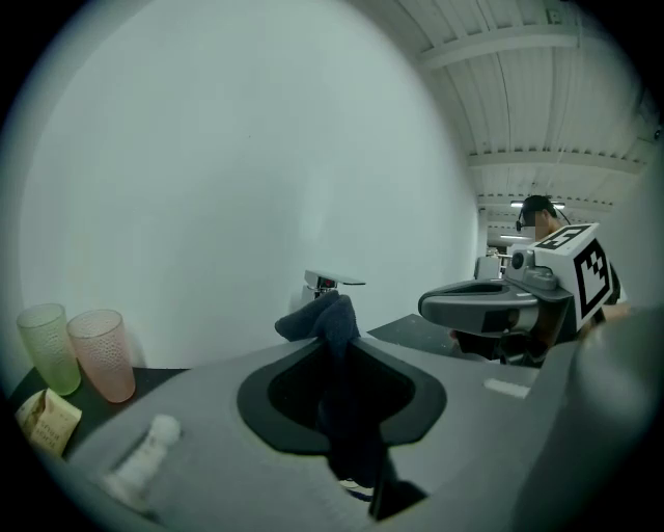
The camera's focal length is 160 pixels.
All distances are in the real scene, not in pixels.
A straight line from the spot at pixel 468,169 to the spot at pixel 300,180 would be 288.3 cm long.
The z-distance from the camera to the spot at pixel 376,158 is 37.9 cm.
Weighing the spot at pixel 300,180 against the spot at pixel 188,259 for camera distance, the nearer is the spot at pixel 188,259.
